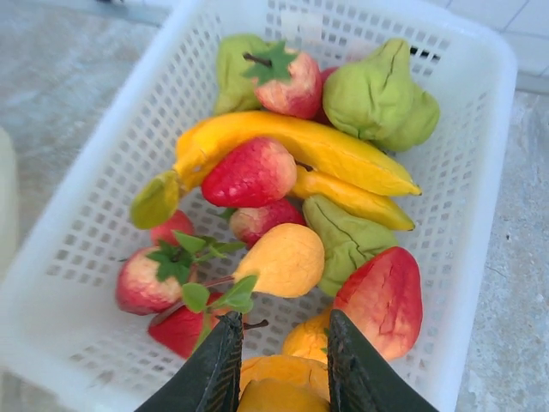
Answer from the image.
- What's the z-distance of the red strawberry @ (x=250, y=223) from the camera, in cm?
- 26.6 centimetres
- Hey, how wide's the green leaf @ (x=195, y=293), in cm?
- 1.5 centimetres
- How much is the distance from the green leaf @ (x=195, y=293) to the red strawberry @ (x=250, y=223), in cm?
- 7.8 centimetres
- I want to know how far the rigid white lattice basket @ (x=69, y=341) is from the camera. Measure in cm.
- 20.5 centimetres
